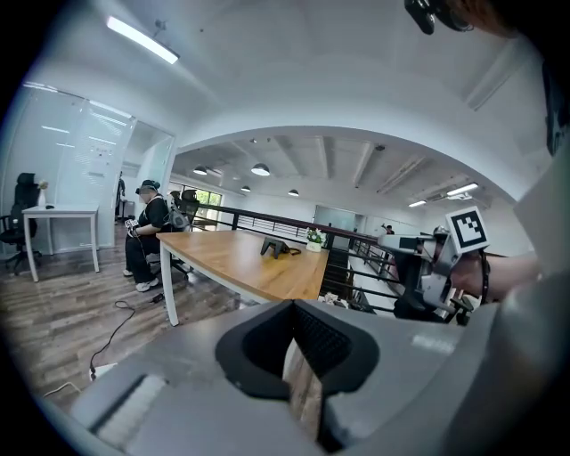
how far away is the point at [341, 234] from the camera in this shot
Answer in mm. approx. 1337 millimetres
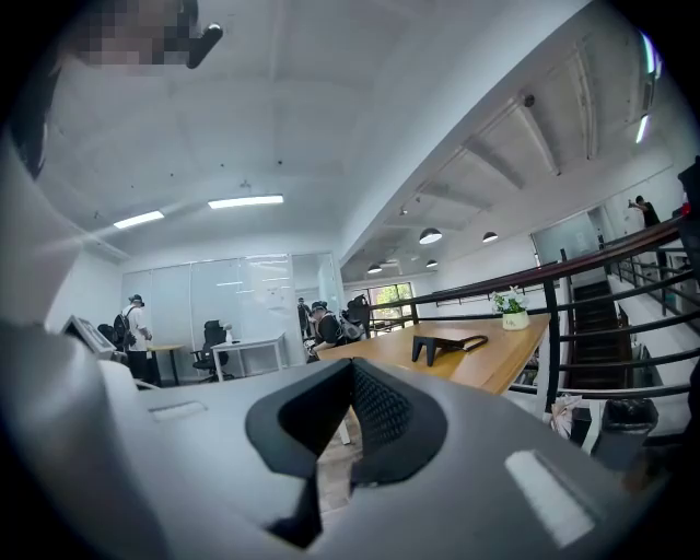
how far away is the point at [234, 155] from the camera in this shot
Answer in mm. approx. 2108 millimetres
